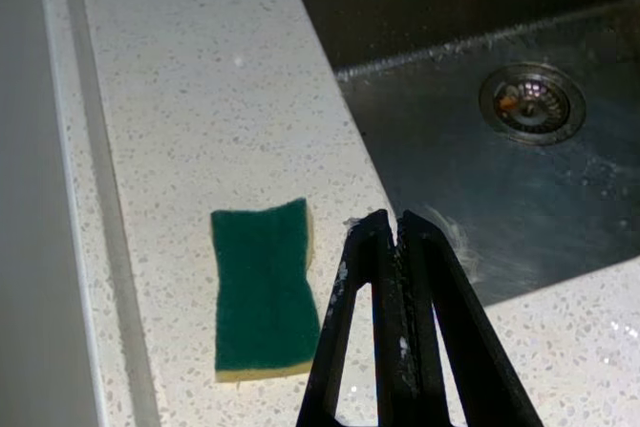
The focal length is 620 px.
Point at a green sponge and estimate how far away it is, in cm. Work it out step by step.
Location: (266, 336)
Edge pixels: (219, 291), (309, 288)
Size in pixels = sqrt((309 - 219)^2 + (291 - 288)^2) = 90 px
Actual size: about 5.1 cm
Distance from the camera = focal length * actual size / size in pixels = 620 * 5.1 / 90 = 35.1 cm
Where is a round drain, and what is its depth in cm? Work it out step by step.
Location: (534, 109)
Edge pixels: (480, 104), (585, 104)
Size in pixels = 585 - 480 = 105 px
Actual size: about 12.1 cm
Distance from the camera = focal length * actual size / size in pixels = 620 * 12.1 / 105 = 71.4 cm
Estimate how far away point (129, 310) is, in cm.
32.3
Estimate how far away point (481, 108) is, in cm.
70.2
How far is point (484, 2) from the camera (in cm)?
69.5
